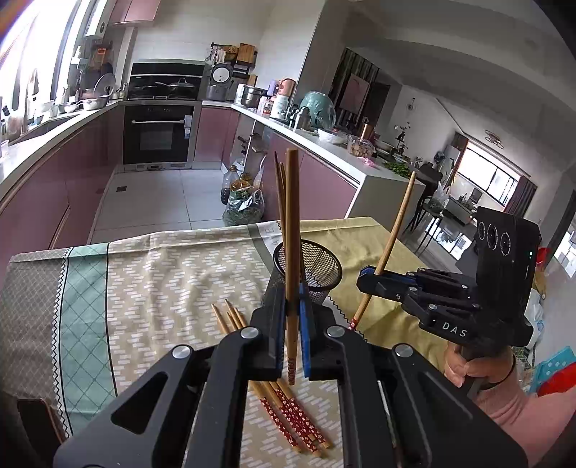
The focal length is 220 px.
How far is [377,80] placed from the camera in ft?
10.796

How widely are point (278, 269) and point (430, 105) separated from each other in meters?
6.048

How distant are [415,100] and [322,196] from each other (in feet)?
15.754

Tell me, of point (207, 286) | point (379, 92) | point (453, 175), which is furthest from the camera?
point (453, 175)

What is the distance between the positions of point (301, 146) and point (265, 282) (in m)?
0.956

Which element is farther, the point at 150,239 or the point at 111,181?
the point at 111,181

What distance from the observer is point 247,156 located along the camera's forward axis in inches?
72.16

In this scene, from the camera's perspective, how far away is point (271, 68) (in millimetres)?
1898

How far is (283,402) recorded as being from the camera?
0.198m

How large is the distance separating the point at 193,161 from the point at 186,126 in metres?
0.431

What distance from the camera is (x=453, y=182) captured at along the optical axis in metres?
5.213

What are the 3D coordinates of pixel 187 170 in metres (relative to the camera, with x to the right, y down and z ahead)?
(-1.157, -0.704, 2.237)

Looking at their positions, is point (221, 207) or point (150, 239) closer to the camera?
point (150, 239)

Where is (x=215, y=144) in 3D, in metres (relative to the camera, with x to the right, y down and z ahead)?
(-0.838, -0.991, 2.248)

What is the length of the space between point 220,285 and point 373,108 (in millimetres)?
4530

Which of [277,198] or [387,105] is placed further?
[387,105]

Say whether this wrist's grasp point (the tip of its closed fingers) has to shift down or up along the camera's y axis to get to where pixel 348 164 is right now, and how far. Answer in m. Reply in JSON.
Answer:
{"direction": "up", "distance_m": 0.317}

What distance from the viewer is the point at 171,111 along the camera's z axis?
174.7cm

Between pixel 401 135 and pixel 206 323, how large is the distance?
5.128 m

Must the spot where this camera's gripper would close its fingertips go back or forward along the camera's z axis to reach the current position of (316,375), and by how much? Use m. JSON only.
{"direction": "back", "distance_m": 0.063}

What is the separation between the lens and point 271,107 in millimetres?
1745

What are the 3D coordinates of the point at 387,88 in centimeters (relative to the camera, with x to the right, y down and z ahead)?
(196.5, -292.6, 347.0)

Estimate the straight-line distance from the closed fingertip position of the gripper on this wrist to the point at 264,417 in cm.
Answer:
17.9

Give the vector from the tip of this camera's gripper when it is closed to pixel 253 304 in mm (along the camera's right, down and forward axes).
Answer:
(-53, 70, 179)

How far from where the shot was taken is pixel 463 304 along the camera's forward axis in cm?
13.3

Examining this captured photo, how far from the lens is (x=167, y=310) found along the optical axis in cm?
25.3

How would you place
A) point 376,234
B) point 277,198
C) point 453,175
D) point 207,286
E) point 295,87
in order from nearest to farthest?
1. point 207,286
2. point 376,234
3. point 277,198
4. point 295,87
5. point 453,175
